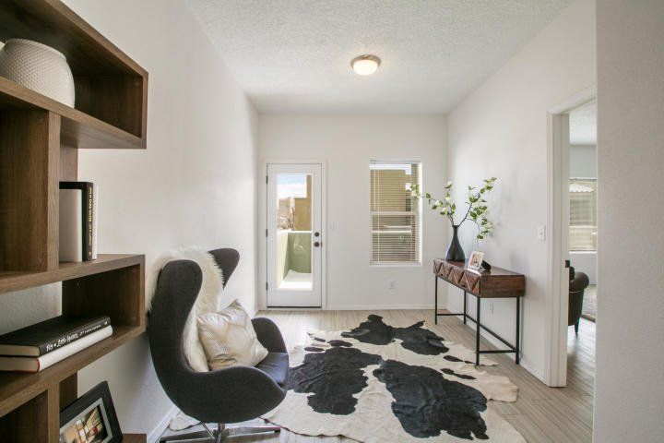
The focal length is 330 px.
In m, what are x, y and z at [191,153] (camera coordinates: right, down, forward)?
(-0.97, -0.47, 2.27)

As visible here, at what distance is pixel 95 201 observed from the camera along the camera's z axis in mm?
940

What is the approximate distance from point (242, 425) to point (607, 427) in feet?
6.07

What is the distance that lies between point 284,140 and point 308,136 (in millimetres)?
334

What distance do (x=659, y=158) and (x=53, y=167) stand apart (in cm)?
180

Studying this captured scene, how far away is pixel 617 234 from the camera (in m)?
1.29

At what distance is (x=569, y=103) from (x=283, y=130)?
3.24 m

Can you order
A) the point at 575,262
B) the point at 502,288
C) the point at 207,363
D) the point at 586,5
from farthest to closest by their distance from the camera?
the point at 575,262 → the point at 502,288 → the point at 586,5 → the point at 207,363

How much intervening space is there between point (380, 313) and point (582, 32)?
3.45 meters

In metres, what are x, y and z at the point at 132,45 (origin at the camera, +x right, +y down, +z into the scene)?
(-0.96, -0.84, 1.58)

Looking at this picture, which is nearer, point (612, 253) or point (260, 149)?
point (612, 253)

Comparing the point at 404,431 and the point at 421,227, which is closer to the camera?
the point at 404,431

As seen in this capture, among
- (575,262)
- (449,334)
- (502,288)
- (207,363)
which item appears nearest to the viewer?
(207,363)

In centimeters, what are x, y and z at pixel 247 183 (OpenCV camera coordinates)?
(-100, -45, 390)

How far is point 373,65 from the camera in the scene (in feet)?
9.59

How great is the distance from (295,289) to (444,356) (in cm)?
222

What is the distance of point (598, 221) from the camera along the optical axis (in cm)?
140

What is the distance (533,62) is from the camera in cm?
266

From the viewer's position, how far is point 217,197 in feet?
9.23

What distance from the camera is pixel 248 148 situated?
393 centimetres

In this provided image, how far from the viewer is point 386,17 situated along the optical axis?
233 cm

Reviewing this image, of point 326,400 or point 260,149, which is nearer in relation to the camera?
point 326,400

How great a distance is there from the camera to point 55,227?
750 mm
